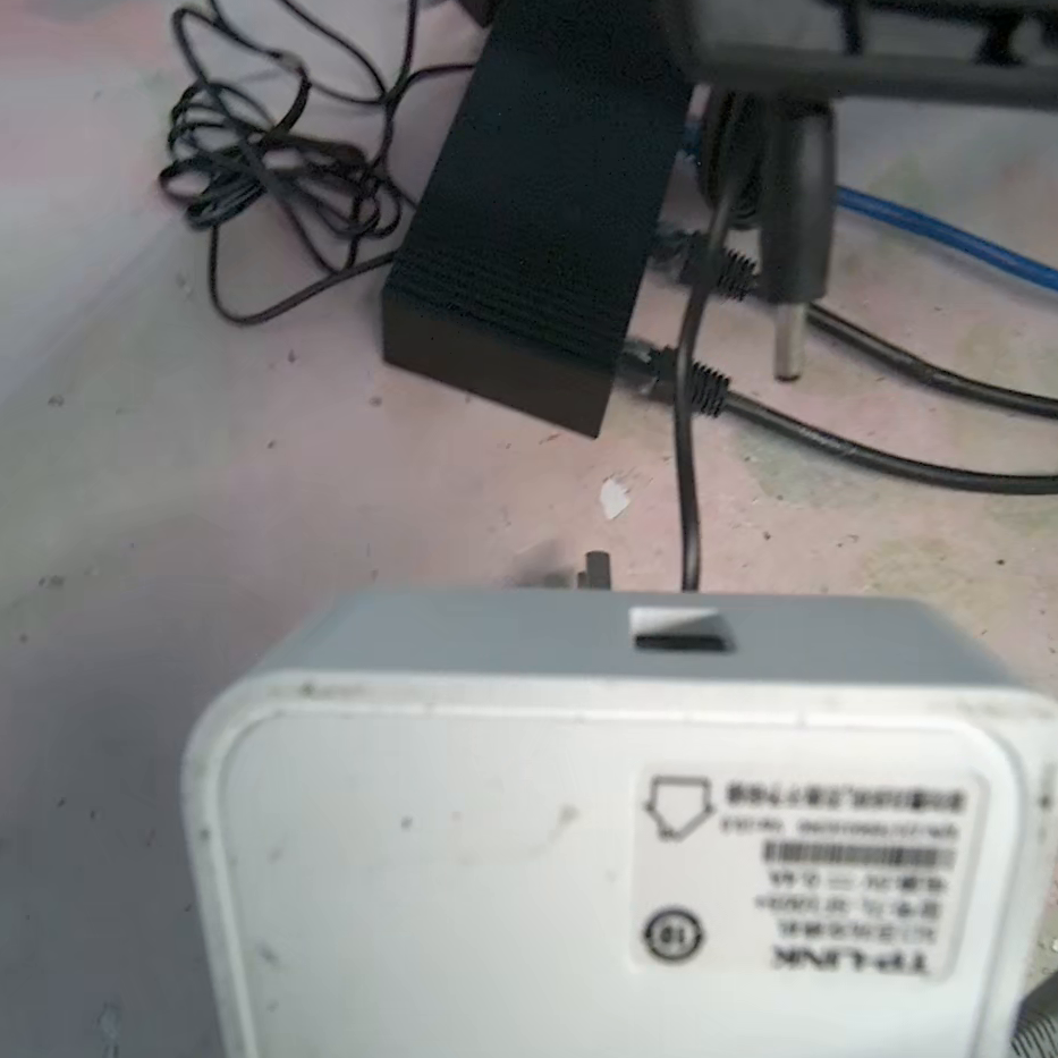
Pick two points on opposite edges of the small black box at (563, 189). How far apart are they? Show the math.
Real span ≈ 6.4 cm
Edges: (444, 146), (655, 223)
Span in pixels = √((655 - 444)² + (223 - 146)²) = 225 px
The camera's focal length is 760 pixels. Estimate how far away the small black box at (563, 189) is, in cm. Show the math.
Depth = focal length · real span / span in pixels = 760 · 6.4 / 225 = 21.6 cm
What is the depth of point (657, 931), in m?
0.063
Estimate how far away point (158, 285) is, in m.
0.221
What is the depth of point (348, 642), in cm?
6.3
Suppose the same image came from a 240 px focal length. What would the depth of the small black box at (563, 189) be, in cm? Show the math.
Depth = focal length · real span / span in pixels = 240 · 6.4 / 225 = 6.8 cm
